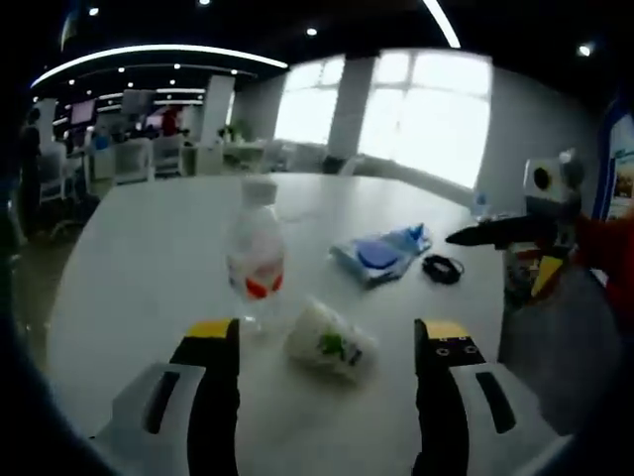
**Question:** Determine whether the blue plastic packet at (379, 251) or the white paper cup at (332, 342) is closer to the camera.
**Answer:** the white paper cup

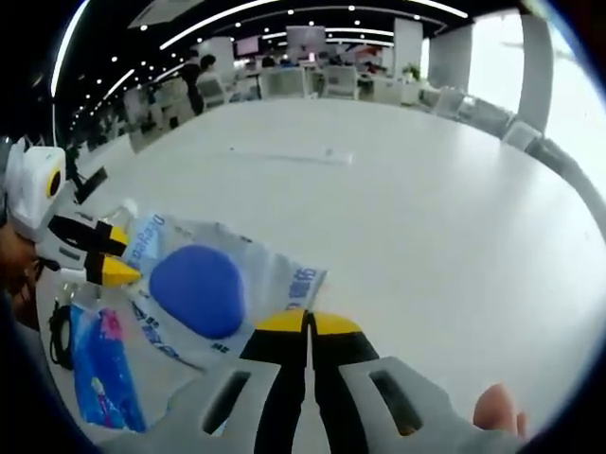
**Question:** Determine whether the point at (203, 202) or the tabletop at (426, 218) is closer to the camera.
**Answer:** the tabletop at (426, 218)

